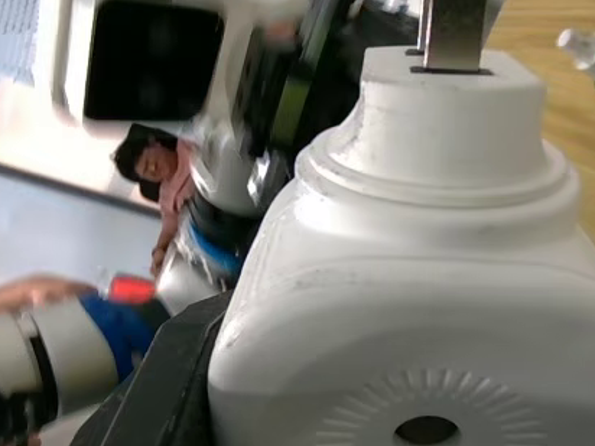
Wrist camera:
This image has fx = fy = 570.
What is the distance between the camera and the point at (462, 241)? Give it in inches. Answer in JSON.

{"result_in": 2.5}

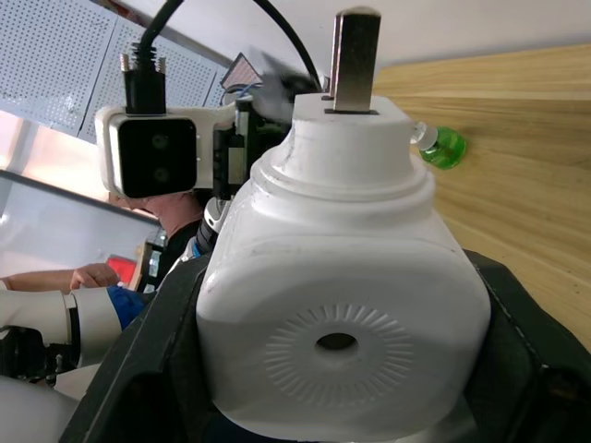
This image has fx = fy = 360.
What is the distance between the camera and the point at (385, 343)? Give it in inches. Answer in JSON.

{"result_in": 2.7}

